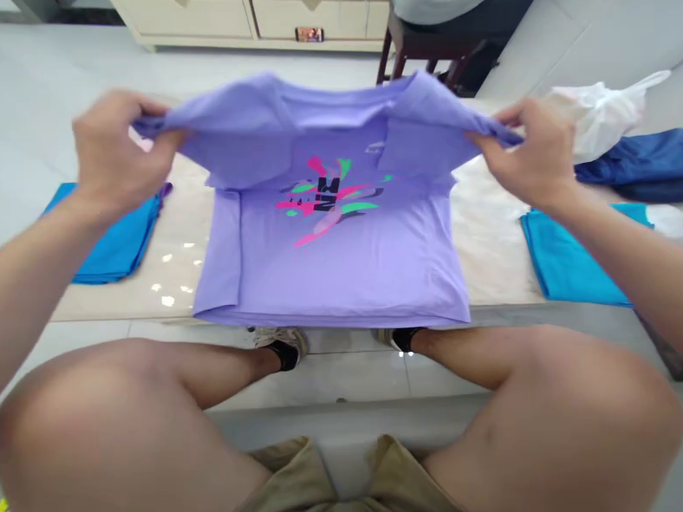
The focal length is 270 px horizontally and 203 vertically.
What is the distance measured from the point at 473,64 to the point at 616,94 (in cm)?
69.2

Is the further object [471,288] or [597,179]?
[597,179]

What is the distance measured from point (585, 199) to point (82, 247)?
48.2cm

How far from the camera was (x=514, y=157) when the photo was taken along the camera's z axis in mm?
273

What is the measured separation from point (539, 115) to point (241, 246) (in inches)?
17.59

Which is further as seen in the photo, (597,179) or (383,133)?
(597,179)

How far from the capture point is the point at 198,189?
1.669 feet

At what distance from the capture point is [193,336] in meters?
0.788

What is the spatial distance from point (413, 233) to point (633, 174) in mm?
478

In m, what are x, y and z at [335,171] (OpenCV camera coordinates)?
(-0.011, -0.205, 0.485)

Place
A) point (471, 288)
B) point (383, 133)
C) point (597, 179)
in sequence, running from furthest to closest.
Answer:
point (597, 179) → point (471, 288) → point (383, 133)

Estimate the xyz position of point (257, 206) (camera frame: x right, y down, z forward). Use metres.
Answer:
(-0.158, -0.125, 0.507)

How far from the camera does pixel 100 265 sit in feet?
1.354

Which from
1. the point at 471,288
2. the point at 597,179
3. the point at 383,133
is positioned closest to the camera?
the point at 383,133

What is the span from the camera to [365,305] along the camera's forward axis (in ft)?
1.400

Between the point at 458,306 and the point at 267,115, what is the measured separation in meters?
0.423

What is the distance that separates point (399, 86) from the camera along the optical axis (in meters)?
0.268

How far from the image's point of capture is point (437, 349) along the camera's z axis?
0.508 meters

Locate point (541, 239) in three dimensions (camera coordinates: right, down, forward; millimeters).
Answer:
(356, -39, 476)

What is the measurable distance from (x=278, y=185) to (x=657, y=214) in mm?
754

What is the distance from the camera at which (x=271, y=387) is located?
2.537 ft

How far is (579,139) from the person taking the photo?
0.494 meters
